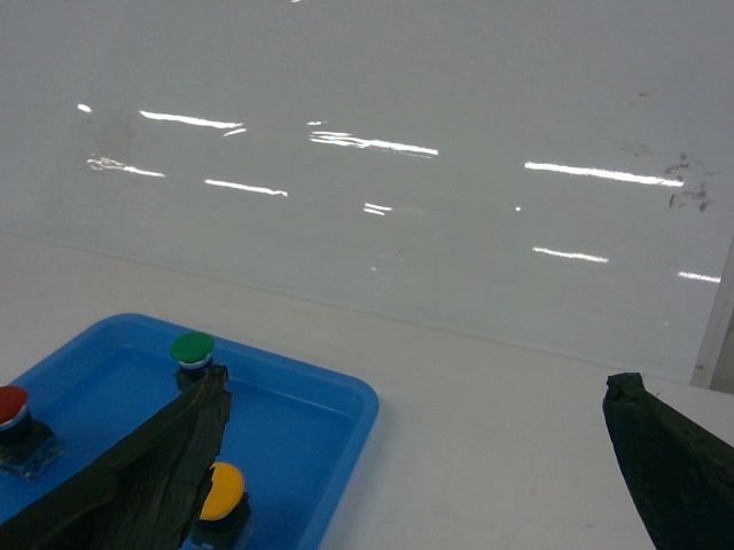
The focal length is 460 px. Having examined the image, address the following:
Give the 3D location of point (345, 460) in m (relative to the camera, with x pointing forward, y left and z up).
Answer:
(0.362, 0.021, -0.139)

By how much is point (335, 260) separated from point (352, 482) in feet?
0.960

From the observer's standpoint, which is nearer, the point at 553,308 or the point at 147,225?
the point at 553,308

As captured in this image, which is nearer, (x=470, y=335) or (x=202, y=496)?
(x=202, y=496)

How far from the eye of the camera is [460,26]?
0.496 metres

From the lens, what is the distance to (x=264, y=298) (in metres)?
0.598

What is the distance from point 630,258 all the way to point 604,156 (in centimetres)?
11.6

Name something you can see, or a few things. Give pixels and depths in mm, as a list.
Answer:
- yellow button (225, 490): 286 mm

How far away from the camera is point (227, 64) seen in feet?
1.892

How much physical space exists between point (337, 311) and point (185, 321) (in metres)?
0.184

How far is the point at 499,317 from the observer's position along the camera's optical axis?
54.9 centimetres

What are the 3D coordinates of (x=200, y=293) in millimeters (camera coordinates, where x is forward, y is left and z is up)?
(599, 226, -11)

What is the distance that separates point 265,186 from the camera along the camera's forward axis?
59.8 centimetres

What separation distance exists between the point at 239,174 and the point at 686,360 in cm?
58.3

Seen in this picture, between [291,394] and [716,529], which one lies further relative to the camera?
[291,394]

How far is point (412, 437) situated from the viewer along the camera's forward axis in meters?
0.417

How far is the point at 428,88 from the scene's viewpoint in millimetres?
519

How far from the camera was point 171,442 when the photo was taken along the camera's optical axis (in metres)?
0.079
